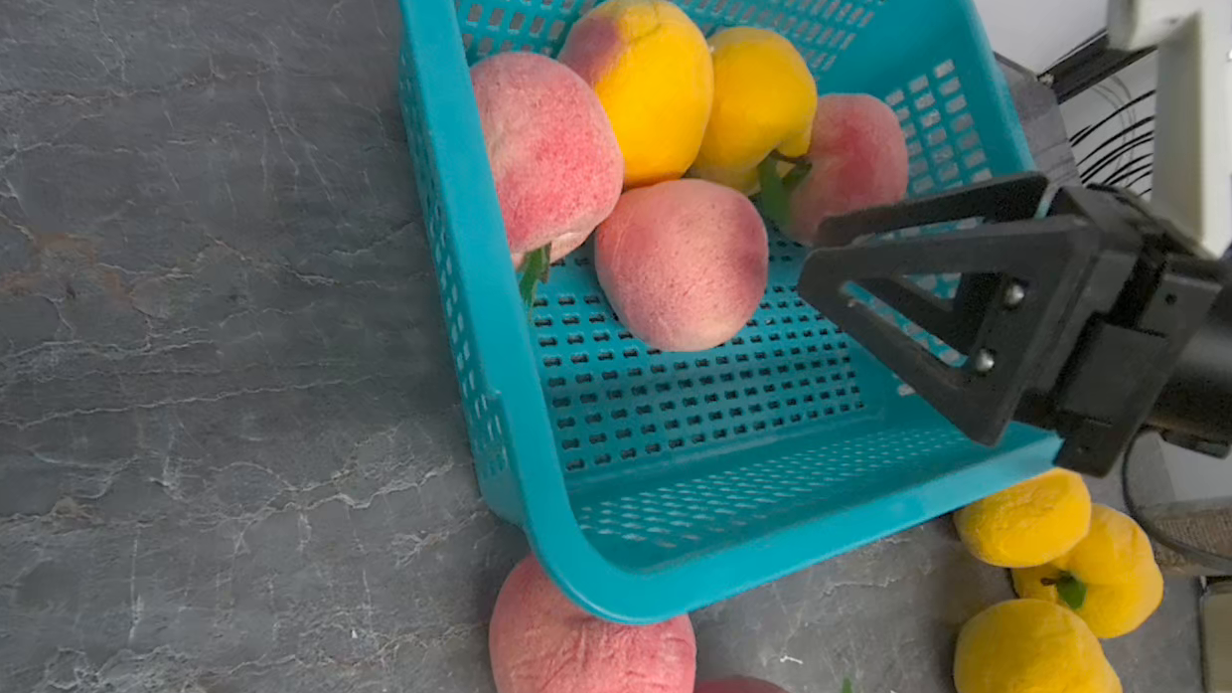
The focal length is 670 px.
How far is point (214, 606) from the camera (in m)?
0.219
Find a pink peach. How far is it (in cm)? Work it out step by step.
Pixel: (685, 236)
Endpoints: (595, 264), (767, 264)
Apparent size = 767 - 595 = 172 px
True size ~ 7.1 cm
Distance = focal length * true size / apparent size = 670 * 7.1 / 172 = 27.7 cm
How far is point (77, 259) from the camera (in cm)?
22.4
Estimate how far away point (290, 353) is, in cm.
25.1
